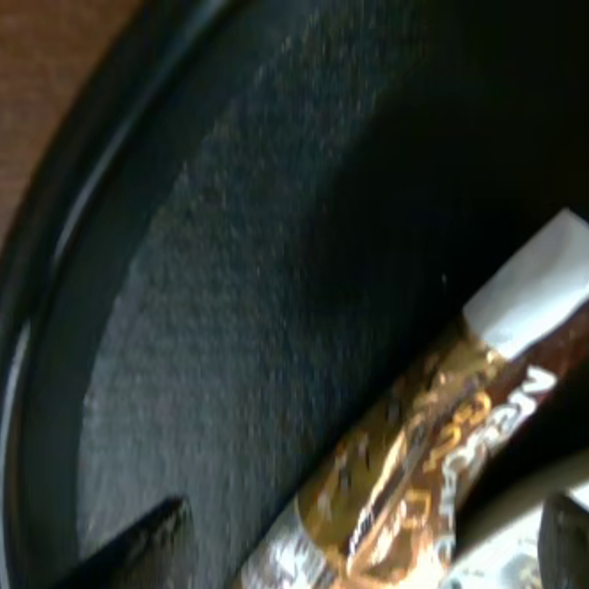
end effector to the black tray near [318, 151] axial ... 41 millimeters.
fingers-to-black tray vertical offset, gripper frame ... 53 millimeters up.
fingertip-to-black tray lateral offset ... 9 millimeters left.
